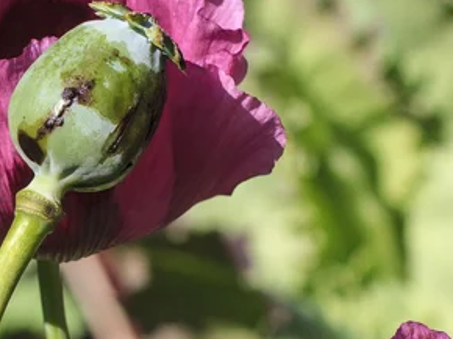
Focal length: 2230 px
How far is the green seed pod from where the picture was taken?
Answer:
roughly 426 millimetres
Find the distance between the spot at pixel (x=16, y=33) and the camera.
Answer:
roughly 507 millimetres
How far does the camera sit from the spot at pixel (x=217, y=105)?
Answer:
roughly 464 millimetres
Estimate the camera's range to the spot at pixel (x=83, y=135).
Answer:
roughly 427 millimetres
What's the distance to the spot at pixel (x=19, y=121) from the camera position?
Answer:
roughly 436 millimetres
